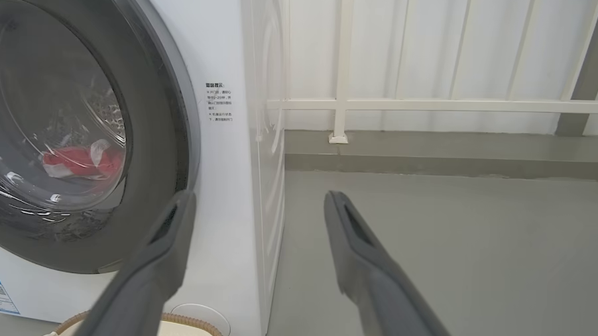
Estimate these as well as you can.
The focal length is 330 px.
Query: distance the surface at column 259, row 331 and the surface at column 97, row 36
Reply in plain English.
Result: Roughly 19.4 inches.
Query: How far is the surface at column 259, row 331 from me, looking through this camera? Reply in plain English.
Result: Somewhere near 21.3 inches.
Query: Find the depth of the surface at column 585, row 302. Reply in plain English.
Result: That's 29.0 inches.
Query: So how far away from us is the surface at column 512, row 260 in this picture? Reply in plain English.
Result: Maybe 33.5 inches.
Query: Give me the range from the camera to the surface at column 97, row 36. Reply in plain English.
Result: Maybe 12.2 inches.
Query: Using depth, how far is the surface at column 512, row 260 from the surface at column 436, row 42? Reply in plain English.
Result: Approximately 29.3 inches.
